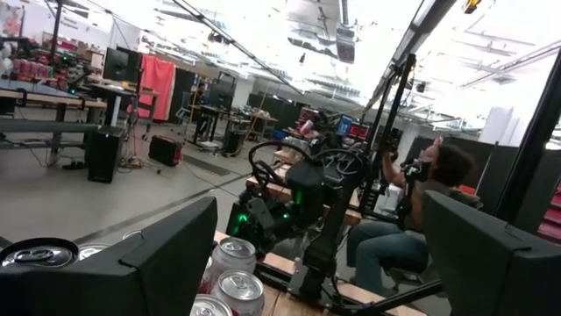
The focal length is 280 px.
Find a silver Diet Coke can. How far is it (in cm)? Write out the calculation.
Position in the image: (234, 251)
Edges: (213, 260), (255, 252)
Size in the image = √((255 - 213)² + (260 - 252)²) = 43 px
Real size ≈ 6.0 cm
Distance from the camera = focal length · real size / size in the image = 280 · 6.0 / 43 = 39.1 cm
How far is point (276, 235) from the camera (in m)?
0.47
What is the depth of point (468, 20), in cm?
338.1
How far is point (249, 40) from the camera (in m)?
5.54
